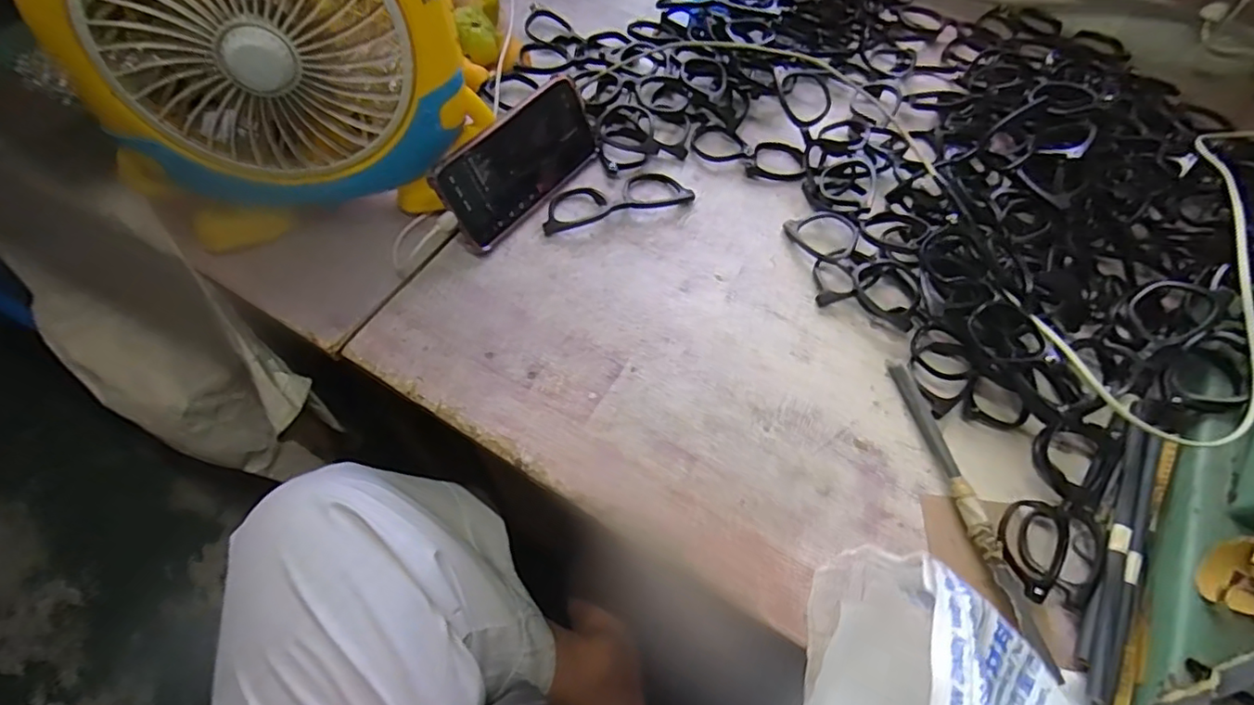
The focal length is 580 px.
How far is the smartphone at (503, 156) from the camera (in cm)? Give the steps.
Edges: (445, 206), (583, 102)
Physical size parallel to the image plane ≈ 15.0 cm
Size in pixels = √((583 − 445)² + (206 − 102)²) = 173 px
Depth = focal length × physical size ÷ size in pixels = 580 × 15.0 ÷ 173 = 50.3 cm
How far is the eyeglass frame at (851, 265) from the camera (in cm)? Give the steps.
Edges: (786, 222), (910, 328)
Physical size parallel to the image plane ≈ 14.1 cm
Size in pixels = √((910 − 786)² + (328 − 222)²) = 163 px
Depth = focal length × physical size ÷ size in pixels = 580 × 14.1 ÷ 163 = 50.2 cm
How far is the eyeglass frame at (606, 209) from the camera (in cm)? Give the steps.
Edges: (542, 226), (694, 192)
Physical size parallel to the image plane ≈ 14.4 cm
Size in pixels = √((694 − 542)² + (226 − 192)²) = 156 px
Depth = focal length × physical size ÷ size in pixels = 580 × 14.4 ÷ 156 = 53.5 cm
